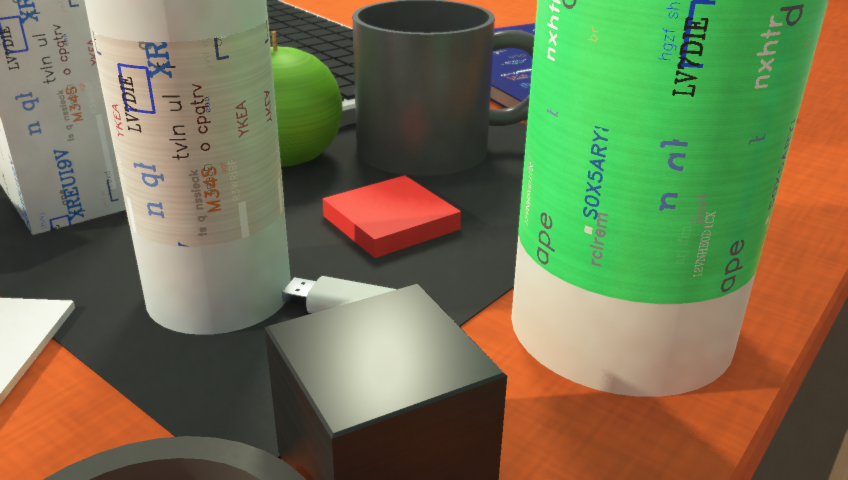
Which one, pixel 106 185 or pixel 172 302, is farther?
pixel 106 185

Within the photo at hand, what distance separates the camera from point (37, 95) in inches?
13.55

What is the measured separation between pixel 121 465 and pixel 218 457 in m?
0.03

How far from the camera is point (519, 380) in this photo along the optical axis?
28.3cm

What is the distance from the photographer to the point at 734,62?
21.6cm

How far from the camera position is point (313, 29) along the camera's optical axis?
63.4 cm

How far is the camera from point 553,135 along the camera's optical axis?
0.826 ft

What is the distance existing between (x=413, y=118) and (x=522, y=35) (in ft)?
0.26

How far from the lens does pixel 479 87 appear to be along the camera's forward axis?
0.42 m

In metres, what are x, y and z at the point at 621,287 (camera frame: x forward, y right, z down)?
(0.256, 0.065, 0.016)

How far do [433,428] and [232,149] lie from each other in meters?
0.13

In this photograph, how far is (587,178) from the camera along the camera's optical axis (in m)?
0.25

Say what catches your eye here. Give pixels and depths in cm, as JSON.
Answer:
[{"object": "block", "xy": [385, 393], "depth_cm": 19.9}, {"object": "mug", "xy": [428, 84], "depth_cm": 40.6}]

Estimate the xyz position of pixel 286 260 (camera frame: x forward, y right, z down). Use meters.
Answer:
(0.319, -0.057, 0.008)

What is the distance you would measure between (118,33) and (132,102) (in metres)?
0.02

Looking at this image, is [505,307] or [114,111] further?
[505,307]

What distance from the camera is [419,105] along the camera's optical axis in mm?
412

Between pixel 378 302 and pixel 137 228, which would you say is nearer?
pixel 378 302
